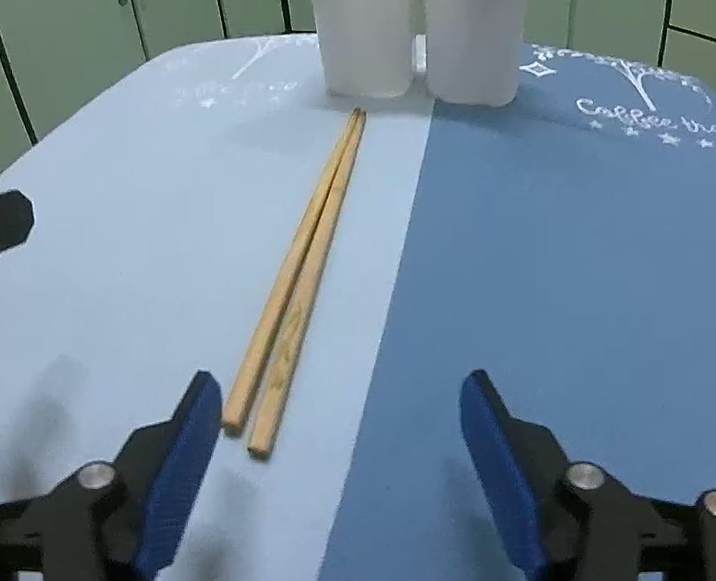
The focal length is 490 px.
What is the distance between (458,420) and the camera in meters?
0.151

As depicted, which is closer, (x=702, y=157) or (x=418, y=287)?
(x=418, y=287)

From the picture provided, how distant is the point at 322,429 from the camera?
152mm

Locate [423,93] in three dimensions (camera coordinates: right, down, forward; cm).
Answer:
(4.8, -14.1, 33.2)

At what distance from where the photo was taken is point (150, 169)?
281mm

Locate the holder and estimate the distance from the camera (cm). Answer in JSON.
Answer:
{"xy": [475, 17], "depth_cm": 27.1}

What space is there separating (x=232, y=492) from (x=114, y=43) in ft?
5.406

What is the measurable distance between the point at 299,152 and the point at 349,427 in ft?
0.590

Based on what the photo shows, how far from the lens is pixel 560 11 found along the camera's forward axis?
1.496 meters

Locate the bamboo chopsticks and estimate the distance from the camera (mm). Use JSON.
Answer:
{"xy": [305, 270], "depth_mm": 199}

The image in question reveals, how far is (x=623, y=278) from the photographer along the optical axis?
0.189 metres

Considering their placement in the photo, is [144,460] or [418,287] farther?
[418,287]

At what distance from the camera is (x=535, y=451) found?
0.284 ft

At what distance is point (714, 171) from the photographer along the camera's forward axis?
0.245 meters

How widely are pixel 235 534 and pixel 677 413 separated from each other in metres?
0.149

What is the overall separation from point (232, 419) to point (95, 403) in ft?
0.191

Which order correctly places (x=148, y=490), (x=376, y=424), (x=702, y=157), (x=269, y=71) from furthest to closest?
(x=269, y=71)
(x=702, y=157)
(x=376, y=424)
(x=148, y=490)

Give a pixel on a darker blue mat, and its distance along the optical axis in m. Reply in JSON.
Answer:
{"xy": [581, 258], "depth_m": 0.200}

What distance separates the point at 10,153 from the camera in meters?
1.165

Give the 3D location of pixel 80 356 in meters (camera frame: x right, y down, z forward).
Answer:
(-0.113, 0.028, 0.177)
